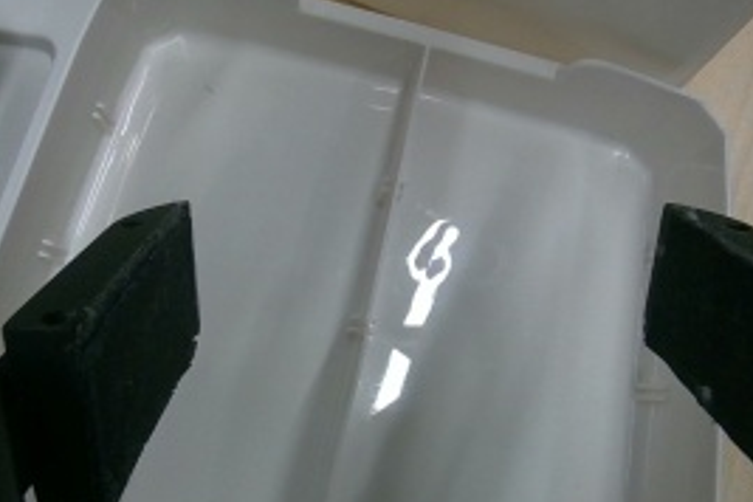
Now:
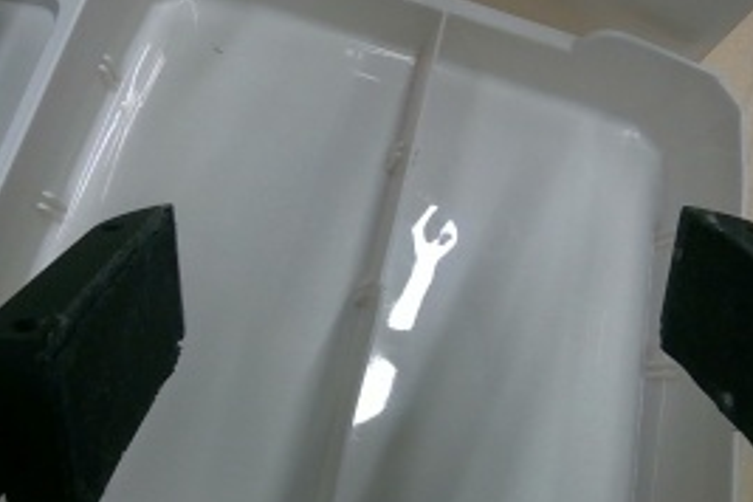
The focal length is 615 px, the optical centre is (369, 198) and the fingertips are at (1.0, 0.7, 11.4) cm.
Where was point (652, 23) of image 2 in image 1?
[635, 51]
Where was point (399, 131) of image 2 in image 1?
[386, 161]
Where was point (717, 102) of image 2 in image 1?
[703, 126]
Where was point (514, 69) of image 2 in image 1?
[500, 96]
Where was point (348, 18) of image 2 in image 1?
[334, 53]
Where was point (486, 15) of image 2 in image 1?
[469, 47]
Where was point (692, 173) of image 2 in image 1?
[680, 191]
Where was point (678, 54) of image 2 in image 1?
[660, 81]
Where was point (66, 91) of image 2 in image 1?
[61, 142]
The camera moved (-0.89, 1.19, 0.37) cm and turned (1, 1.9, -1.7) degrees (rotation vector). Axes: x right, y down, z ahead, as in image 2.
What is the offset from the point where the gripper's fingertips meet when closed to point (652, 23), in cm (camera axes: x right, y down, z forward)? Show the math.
Match in image 1: (635, 51)
Lens distortion: small
Without the rotation = (635, 51) rotated by (-1, -1.9, 1.7) degrees = (614, 72)
Parallax in y = 72 - 23 = 49 px
Pixels from centre = 72 - 198 = -126 px
Depth = (focal length * move down - pixels from centre * move ahead) / parallax = (615 * 1.19 - (-126) * 0.37) / 49 = (731.85 - (-46.62)) / 49 = 778.47 / 49 = 15.9 cm
Right of the camera = (x - centre x) * depth / focal length = (652 - 369) * 15.9 / 615 = 7.3 cm
Down from the camera = (y - centre y) * depth / focal length = (23 - 198) * 15.9 / 615 = -4.5 cm
From the fingertips = (right, down, depth) - fingertips = (7.3, -4.5, 15.9) - (1.0, 0.7, 11.4) = (6.3, -5.2, 4.5) cm
If I closed now, would that point be between the fingertips? no
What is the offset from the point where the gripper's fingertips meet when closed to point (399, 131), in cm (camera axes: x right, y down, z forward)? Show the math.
Match in image 1: (386, 161)
Lens distortion: small
Without the rotation = (386, 161) rotated by (-1, -1.9, 1.7) degrees = (367, 172)
Parallax in y = 172 - 131 = 41 px
Pixels from centre = 172 - 198 = -26 px
Depth = (focal length * move down - pixels from centre * move ahead) / parallax = (615 * 1.19 - (-26) * 0.37) / 41 = (731.85 - (-9.62)) / 41 = 741.47 / 41 = 18.1 cm
Right of the camera = (x - centre x) * depth / focal length = (399 - 369) * 18.1 / 615 = 0.9 cm
Down from the camera = (y - centre y) * depth / focal length = (131 - 198) * 18.1 / 615 = -2.0 cm
From the fingertips = (right, down, depth) - fingertips = (0.9, -2.0, 18.1) - (1.0, 0.7, 11.4) = (-0.1, -2.7, 6.7) cm
If I closed now, would that point be between the fingertips? no
